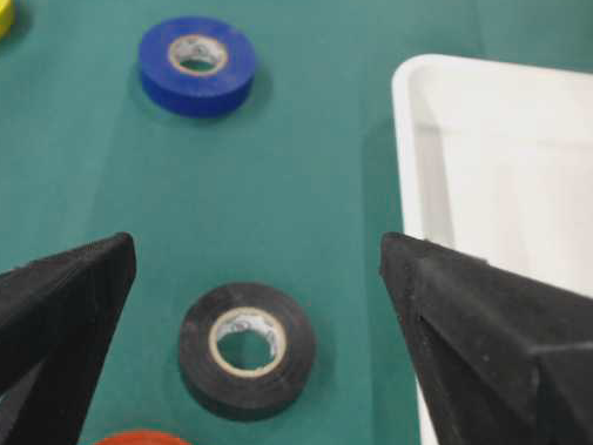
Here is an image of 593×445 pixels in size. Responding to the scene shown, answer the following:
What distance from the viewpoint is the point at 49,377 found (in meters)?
0.12

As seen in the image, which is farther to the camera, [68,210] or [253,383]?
[68,210]

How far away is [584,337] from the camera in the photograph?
0.303 ft

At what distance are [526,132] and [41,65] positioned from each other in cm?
30.9

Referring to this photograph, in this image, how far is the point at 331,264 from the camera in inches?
16.29

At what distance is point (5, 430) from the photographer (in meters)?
0.12

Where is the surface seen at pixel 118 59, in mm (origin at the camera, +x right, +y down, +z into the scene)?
(-114, -104, 481)

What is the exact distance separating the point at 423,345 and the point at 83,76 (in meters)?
0.38

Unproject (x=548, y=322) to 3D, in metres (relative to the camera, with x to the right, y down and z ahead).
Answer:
(0.032, 0.013, 0.098)

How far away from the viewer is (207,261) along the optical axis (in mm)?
402

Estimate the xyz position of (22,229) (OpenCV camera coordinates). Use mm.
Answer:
(-143, 4, 394)

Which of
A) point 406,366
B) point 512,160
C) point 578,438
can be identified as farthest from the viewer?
point 512,160

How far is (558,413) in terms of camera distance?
0.272 ft

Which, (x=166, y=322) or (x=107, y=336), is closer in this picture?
(x=107, y=336)

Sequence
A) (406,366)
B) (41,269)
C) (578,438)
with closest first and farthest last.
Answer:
(578,438), (41,269), (406,366)

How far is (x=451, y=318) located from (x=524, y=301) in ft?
0.05

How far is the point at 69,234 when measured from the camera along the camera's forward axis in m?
0.40

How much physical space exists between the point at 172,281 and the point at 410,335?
26.4 centimetres

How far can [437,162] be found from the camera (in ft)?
1.54

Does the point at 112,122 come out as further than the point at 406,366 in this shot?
Yes

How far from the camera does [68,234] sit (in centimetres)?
39.7

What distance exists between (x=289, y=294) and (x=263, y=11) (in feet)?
0.76

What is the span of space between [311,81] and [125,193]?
152 millimetres
